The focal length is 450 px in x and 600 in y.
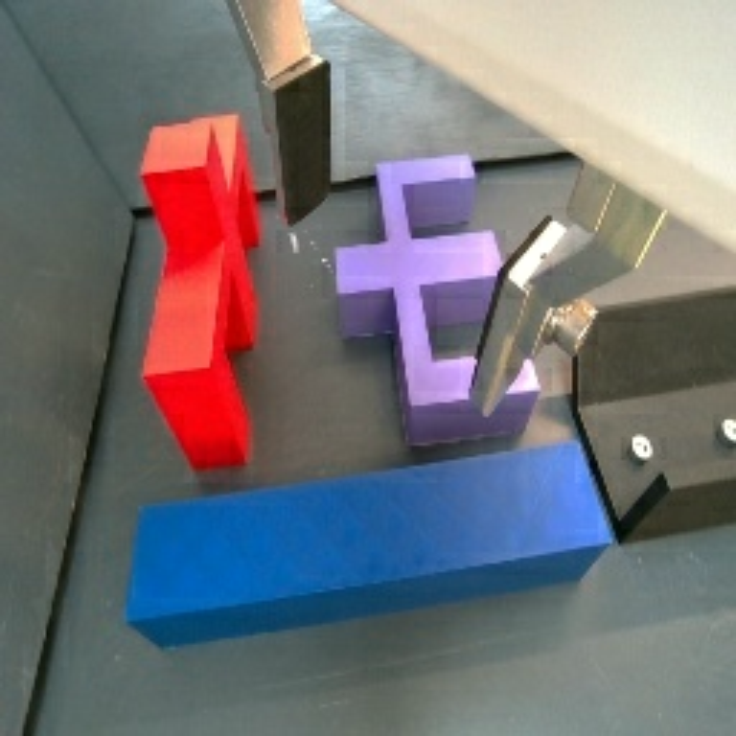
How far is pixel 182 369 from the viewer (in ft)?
0.64

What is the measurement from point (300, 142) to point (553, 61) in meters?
0.11

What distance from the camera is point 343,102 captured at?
1.118 feet

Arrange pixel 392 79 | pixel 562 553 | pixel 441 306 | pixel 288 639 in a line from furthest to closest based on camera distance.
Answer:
pixel 392 79, pixel 441 306, pixel 288 639, pixel 562 553

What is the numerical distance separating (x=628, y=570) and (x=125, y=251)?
1.132 ft

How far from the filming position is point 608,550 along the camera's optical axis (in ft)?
0.72

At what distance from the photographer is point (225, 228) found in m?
0.24

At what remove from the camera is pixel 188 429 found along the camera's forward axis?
0.730ft

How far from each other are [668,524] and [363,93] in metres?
0.29

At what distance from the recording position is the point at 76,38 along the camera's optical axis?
325 millimetres

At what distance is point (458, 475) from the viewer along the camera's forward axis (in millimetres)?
201

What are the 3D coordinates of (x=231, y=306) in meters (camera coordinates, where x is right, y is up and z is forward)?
(-0.074, 0.028, 0.261)

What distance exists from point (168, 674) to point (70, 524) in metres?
0.08

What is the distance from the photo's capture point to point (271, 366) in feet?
0.91

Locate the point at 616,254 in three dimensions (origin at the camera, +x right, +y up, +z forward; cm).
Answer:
(5.4, 1.9, 9.4)

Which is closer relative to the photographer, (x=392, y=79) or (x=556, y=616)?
(x=556, y=616)

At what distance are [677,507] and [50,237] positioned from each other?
14.22 inches

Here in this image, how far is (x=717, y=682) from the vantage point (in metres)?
0.19

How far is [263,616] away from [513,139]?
314 millimetres

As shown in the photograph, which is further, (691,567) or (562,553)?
(691,567)

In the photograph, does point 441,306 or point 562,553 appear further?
point 441,306

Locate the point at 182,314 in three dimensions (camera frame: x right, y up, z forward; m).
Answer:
(-0.083, 0.020, 0.210)

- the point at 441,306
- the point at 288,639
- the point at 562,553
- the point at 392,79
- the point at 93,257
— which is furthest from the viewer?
the point at 392,79
